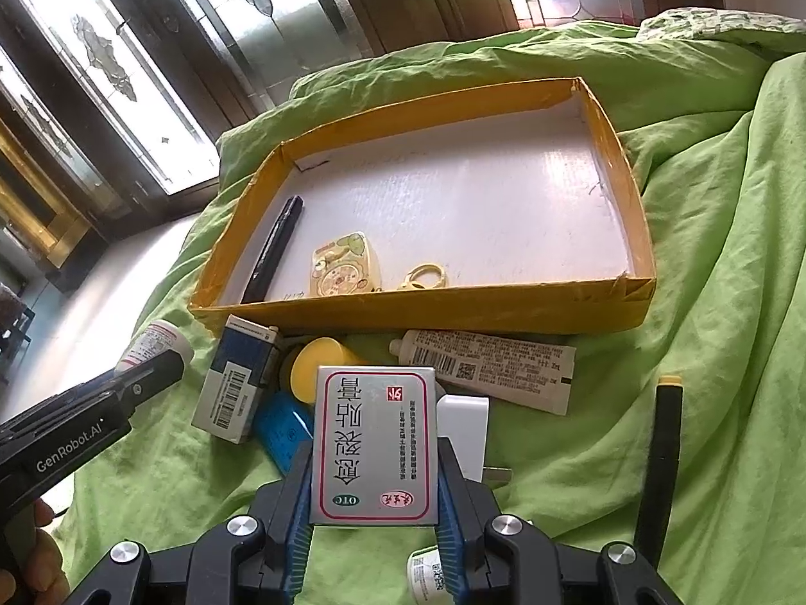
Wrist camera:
Do you know how wide the flat grey medicine box at pixel (376,444) is?
Roughly 3 cm.

depth from camera for the yellow cardboard tray at pixel (430,309)
Roughly 20 cm.

How far back from the lens is the flat grey medicine box at pixel (376,444)?
Roughly 10 cm.

How much distance separates the camera from the black stick at pixel (661,457)?
Roughly 13 cm.

what is distance between the yellow cardboard tray at pixel (430,309) and the tube at pixel (487,360)
Roughly 4 cm.

Which is more close to camera, the white plug at pixel (464,431) or the blue-and-white carton at pixel (237,386)?
The white plug.

Camera distance of the tube at pixel (487,360)?
Roughly 20 cm.

